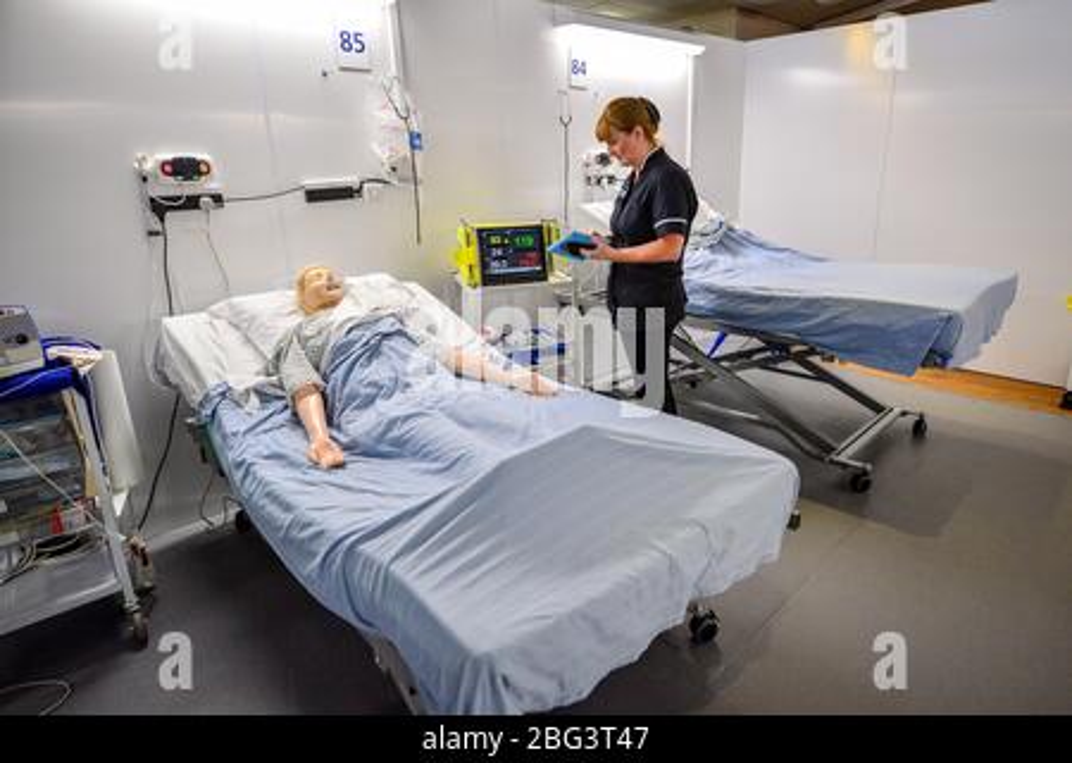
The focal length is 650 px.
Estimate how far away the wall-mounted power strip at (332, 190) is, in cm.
264.5
